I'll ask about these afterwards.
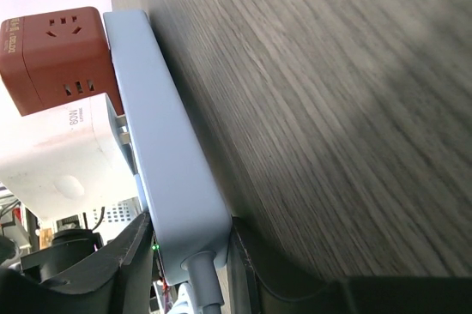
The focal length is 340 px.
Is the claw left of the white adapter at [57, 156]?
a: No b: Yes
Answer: a
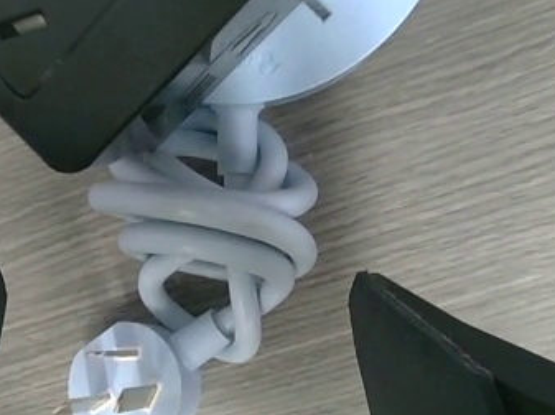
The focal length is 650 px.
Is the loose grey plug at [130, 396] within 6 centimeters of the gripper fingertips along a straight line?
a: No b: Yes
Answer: b
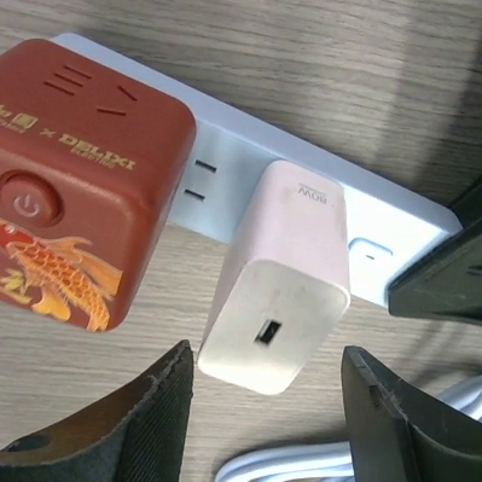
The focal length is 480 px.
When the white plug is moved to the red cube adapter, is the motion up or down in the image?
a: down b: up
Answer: b
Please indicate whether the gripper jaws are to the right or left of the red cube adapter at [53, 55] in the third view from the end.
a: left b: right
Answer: b
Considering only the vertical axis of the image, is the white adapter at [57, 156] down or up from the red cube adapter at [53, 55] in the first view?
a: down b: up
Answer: a
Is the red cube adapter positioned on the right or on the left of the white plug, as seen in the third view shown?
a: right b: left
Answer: b
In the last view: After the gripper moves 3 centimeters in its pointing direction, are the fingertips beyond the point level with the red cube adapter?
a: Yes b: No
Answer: a
